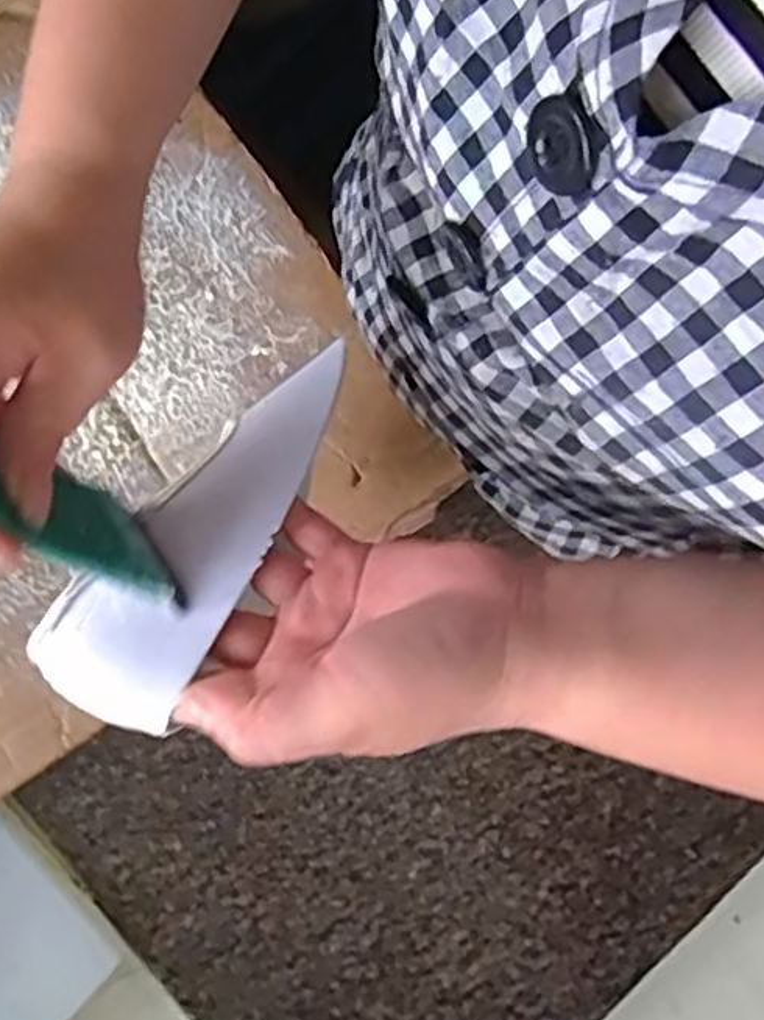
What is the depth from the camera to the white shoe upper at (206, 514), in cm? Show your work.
Opposite edges: (336, 341), (128, 730)
Physical size parallel to the image plane ≈ 17.5 cm
Size in the image = √((336 − 128)² + (730 − 341)²) = 441 px
Focal length ≈ 900 px
Distance from the camera = focal length × physical size ÷ size in the image = 900 × 17.5 ÷ 441 = 35.7 cm
